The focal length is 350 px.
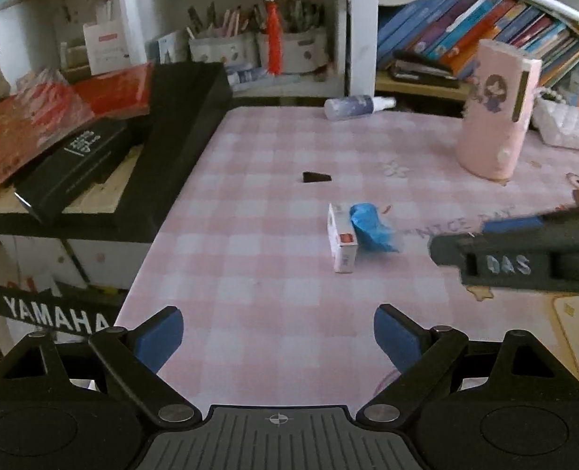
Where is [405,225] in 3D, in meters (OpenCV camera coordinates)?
(0.114, -0.009, 0.334)

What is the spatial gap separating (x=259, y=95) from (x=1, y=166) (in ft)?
1.51

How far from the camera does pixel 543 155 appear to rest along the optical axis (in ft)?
1.48

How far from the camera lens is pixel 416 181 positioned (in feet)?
1.28

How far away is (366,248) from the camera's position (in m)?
0.30

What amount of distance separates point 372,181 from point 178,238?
22.2 cm

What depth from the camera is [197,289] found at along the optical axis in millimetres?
282

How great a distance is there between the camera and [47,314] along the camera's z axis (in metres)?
0.74

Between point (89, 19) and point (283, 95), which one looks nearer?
point (283, 95)

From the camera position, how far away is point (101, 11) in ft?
1.86

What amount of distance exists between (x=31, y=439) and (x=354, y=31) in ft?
1.86

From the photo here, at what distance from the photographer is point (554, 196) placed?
371 mm

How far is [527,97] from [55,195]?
0.54 meters

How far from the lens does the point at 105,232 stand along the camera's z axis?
35.8 cm

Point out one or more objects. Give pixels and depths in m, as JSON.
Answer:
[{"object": "small white box", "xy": [343, 242], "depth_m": 0.285}, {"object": "spray bottle", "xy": [357, 107], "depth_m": 0.501}, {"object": "pink checked tablecloth", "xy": [260, 278], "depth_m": 0.291}, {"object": "black keyboard", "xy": [166, 156], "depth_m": 0.392}, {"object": "small black wedge", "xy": [317, 177], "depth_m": 0.391}, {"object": "crumpled blue wrapper", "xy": [371, 227], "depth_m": 0.286}]

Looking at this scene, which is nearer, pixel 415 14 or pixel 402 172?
pixel 402 172

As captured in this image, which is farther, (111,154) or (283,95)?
(283,95)

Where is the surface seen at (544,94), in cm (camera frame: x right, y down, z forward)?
(50.2, -27.1, 51.3)
